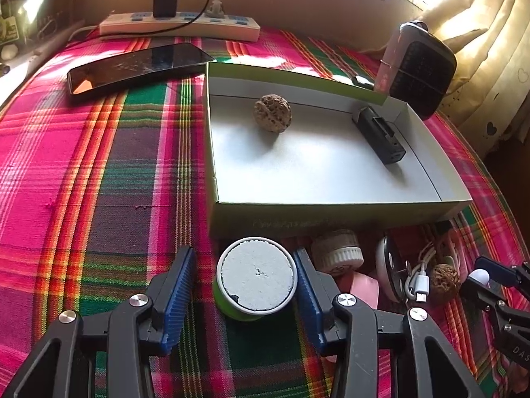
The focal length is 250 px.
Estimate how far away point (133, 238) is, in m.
0.127
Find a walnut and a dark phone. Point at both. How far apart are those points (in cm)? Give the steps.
Walnut: pixel (273, 113), depth ≈ 18.1 cm
Dark phone: pixel (138, 69), depth ≈ 21.6 cm
Gap across the image ≈ 14.2 cm
Depth gap = 21.6 - 18.1 = 3.5 cm
Total distance = √(gap across the image² + depth gap²) = √(14.2² + 3.5²) = 14.6 cm
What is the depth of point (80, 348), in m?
0.054
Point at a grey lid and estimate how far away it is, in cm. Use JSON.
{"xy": [256, 280], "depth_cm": 9.5}
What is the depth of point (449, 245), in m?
0.146
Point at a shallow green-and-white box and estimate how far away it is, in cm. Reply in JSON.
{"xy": [330, 211], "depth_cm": 12.5}
